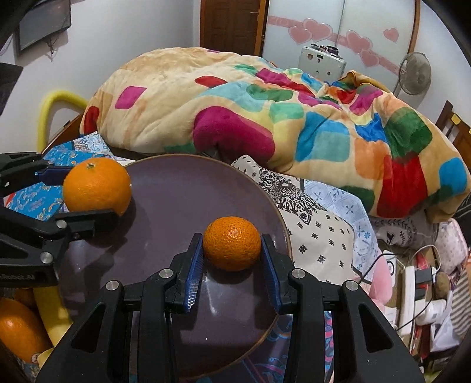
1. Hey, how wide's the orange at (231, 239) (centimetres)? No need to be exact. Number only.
4
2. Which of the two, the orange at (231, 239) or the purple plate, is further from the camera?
purple plate
